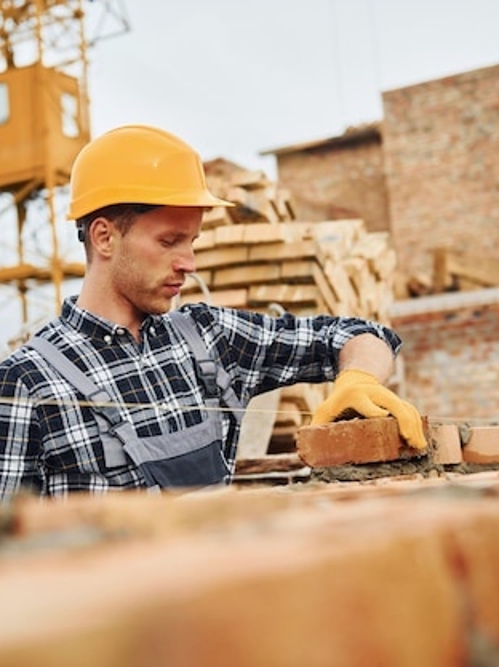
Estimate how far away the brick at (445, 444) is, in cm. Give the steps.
Edges: (445, 424), (445, 465)
True span: about 11.9 cm
Span in pixels = 465 - 424 = 41 px
Focal length: about 930 px
Depth = focal length * true span / span in pixels = 930 * 11.9 / 41 = 269.9 cm
